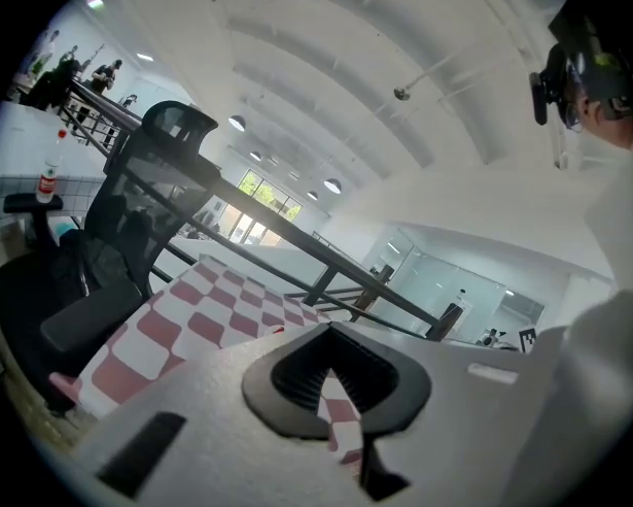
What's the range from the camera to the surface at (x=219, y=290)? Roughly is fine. The z-distance from the camera to the surface at (x=219, y=290) is 0.47 meters.
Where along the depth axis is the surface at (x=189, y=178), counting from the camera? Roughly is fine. Measured from the camera, the surface at (x=189, y=178) is 0.41 meters away.
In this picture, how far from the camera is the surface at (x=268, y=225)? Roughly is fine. The estimated depth of the surface at (x=268, y=225) from the camera is 0.70 meters.
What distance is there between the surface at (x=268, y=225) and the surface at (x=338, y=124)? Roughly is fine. A straight line from the surface at (x=268, y=225) to the surface at (x=338, y=124) would be 4.39 meters long.
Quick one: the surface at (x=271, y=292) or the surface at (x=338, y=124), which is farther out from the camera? When the surface at (x=338, y=124) and the surface at (x=271, y=292) are compared by camera distance, the farther is the surface at (x=338, y=124).
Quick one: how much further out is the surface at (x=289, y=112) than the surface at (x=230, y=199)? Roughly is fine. How much farther the surface at (x=289, y=112) is than the surface at (x=230, y=199) from the camera: 3.09 meters.
